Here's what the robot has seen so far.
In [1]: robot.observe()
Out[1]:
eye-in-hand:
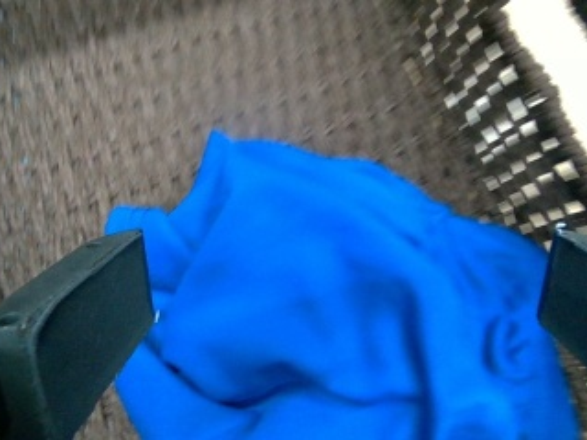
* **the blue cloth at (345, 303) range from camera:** 13.5 cm
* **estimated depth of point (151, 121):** 22.1 cm
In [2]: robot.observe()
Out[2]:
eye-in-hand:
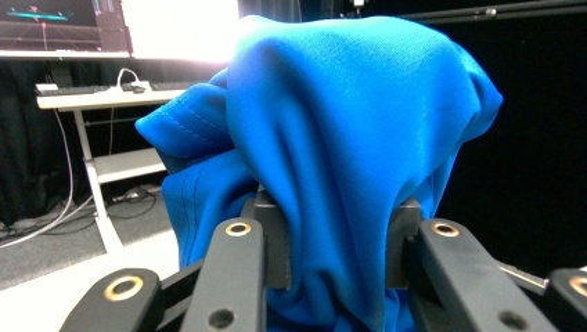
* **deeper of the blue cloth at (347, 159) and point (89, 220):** point (89, 220)
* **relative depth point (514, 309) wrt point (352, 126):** -2.2 cm
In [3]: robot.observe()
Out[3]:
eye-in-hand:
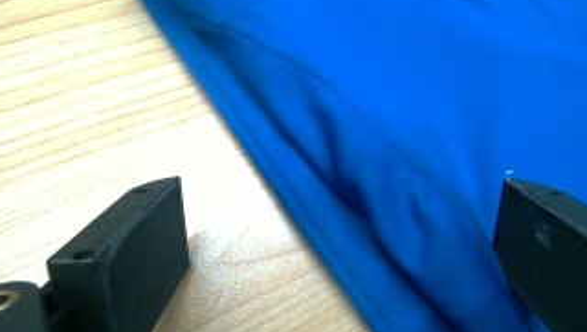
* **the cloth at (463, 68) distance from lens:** 14.2 cm
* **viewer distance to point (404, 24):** 15.6 cm
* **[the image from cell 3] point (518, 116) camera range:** 12.9 cm
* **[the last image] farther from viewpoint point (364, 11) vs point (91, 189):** point (364, 11)
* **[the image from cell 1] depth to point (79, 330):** 6.8 cm
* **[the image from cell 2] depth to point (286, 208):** 8.0 cm
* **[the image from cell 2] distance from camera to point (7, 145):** 150.0 cm
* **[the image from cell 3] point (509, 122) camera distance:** 12.6 cm
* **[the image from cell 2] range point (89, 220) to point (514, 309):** 207.1 cm
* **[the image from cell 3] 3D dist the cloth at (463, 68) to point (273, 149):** 7.6 cm
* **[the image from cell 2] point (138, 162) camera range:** 171.1 cm
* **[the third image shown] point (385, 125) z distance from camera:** 11.7 cm
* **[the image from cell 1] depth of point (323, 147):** 21.2 cm
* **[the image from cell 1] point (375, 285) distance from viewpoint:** 13.4 cm
